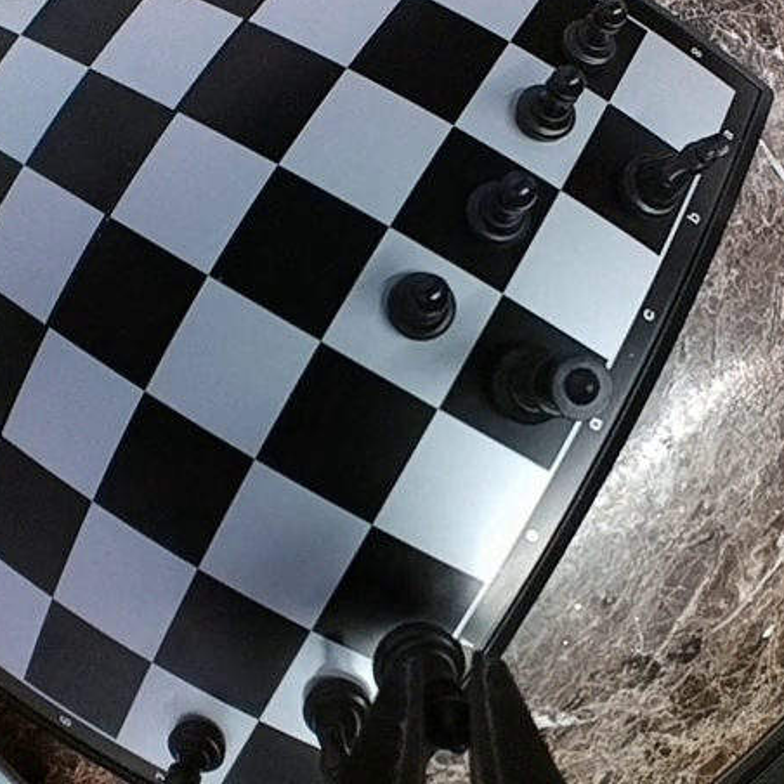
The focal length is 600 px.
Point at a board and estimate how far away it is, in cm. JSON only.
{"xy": [184, 476], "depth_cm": 13.2}
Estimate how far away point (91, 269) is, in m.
0.129
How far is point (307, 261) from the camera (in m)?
0.136
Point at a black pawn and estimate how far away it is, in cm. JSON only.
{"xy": [543, 108], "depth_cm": 13.5}
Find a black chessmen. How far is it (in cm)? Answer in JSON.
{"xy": [420, 297], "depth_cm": 13.3}
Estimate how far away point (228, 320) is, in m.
0.133
